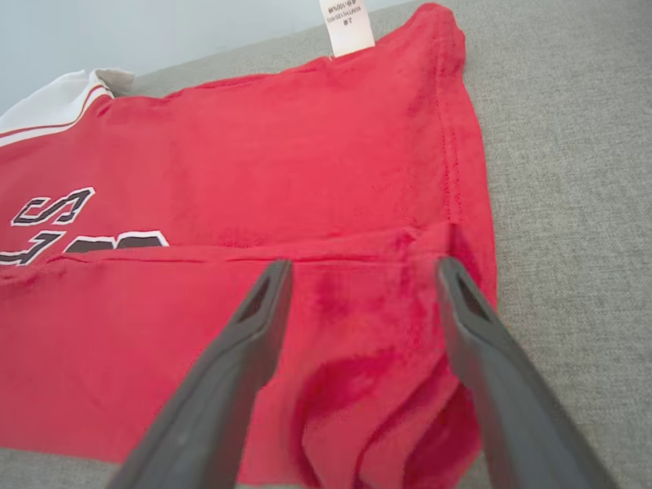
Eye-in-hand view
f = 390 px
The camera sees the point at 19,263 at a depth of 23.7 centimeters.
The camera sees the point at 378,459 at a depth of 10.3 centimeters.
The camera sees the point at 339,280 at a depth of 13.8 centimeters.
The camera sees the point at 629,376 at a depth of 10.3 centimeters.
